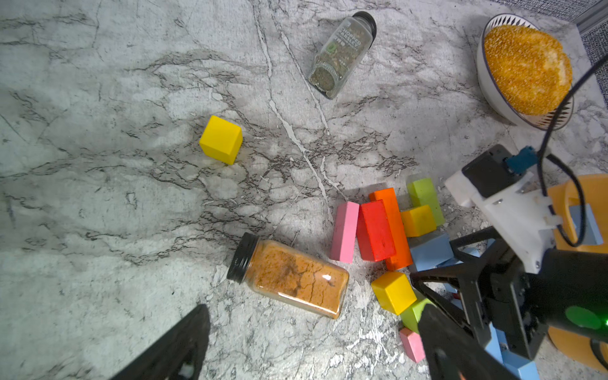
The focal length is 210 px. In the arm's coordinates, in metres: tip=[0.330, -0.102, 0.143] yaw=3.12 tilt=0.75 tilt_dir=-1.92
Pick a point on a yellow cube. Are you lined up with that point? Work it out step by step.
Yellow cube: at (220, 139)
Going straight down, the gripper lands at: (279, 282)
Offset right in the image ≈ -0.057 m
Offset up in the image ≈ 0.120 m
Image right, in the arm's axes = (cos(yaw), sin(yaw)) = (cos(3.12), sin(3.12)) = (-1.000, 0.022)
Image up, in the arm's axes = (-sin(yaw), cos(yaw)) = (-0.022, -1.000)
Move = offset right × image right + offset up × image up = -0.057 × (-1.000, 0.022) + 0.120 × (-0.022, -1.000) = (0.054, -0.121) m
Target = tip + move = (0.330, -0.102) + (0.054, -0.121) = (0.384, -0.223) m
Distance to move = √(0.054² + (-0.121)²) = 0.133 m
Lined up (within 0.02 m)? 0.133 ≥ 0.02, so no
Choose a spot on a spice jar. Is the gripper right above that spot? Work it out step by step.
Spice jar: at (292, 278)
Going straight down, the gripper lands at: (279, 282)
Offset right in the image ≈ 0.012 m
Offset up in the image ≈ 0.002 m
Image right, in the arm's axes = (cos(yaw), sin(yaw)) = (cos(3.12), sin(3.12)) = (-1.000, 0.022)
Image up, in the arm's axes = (-sin(yaw), cos(yaw)) = (-0.022, -1.000)
Move = offset right × image right + offset up × image up = 0.012 × (-1.000, 0.022) + 0.002 × (-0.022, -1.000) = (-0.012, -0.002) m
Target = tip + move = (0.330, -0.102) + (-0.012, -0.002) = (0.318, -0.104) m
Distance to move = √((-0.012)² + (-0.002)²) = 0.012 m
Lined up (within 0.02 m)? 0.012 < 0.02, so yes
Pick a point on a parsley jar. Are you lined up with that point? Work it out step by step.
Parsley jar: at (342, 54)
Going straight down, the gripper lands at: (279, 282)
Offset right in the image ≈ 0.065 m
Offset up in the image ≈ 0.228 m
Image right, in the arm's axes = (cos(yaw), sin(yaw)) = (cos(3.12), sin(3.12)) = (-1.000, 0.022)
Image up, in the arm's axes = (-sin(yaw), cos(yaw)) = (-0.022, -1.000)
Move = offset right × image right + offset up × image up = 0.065 × (-1.000, 0.022) + 0.228 × (-0.022, -1.000) = (-0.070, -0.227) m
Target = tip + move = (0.330, -0.102) + (-0.070, -0.227) = (0.260, -0.329) m
Distance to move = √((-0.070)² + (-0.227)²) = 0.238 m
Lined up (within 0.02 m)? 0.238 ≥ 0.02, so no
